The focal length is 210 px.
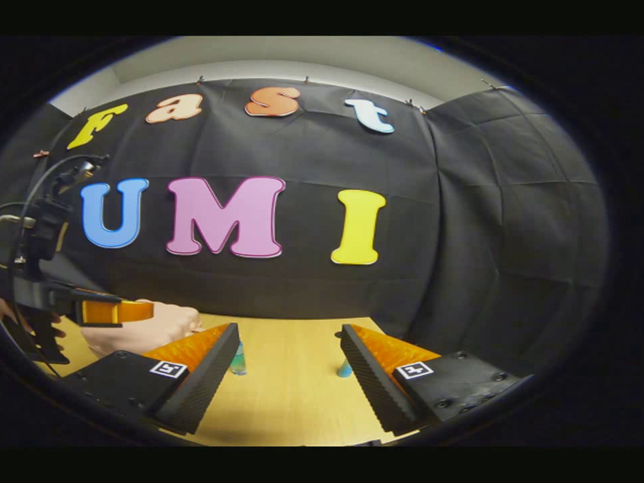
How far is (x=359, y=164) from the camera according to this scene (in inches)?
24.74

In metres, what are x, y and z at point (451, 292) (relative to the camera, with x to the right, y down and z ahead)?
(0.585, 0.229, 0.709)

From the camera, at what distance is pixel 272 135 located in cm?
54.0

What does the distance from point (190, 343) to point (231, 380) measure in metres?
0.386

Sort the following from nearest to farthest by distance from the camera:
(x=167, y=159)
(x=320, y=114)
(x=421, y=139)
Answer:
(x=167, y=159), (x=320, y=114), (x=421, y=139)

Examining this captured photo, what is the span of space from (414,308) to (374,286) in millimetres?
306

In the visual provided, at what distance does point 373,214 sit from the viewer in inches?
26.34

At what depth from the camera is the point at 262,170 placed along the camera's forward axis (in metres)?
0.552

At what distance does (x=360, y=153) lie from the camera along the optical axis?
62.4cm

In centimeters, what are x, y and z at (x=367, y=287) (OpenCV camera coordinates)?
(17.6, 18.9, 72.8)

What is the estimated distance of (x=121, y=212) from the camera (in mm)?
417

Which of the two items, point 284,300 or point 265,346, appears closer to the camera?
point 265,346

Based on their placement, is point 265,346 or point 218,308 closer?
point 265,346

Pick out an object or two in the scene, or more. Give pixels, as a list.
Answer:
- suitcase (153, 329)
- bottle (237, 360)

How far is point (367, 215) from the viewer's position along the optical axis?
2.177 feet

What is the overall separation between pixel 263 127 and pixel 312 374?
0.810 metres

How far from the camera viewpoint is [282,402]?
270 millimetres

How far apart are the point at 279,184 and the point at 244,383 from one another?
60.8 centimetres
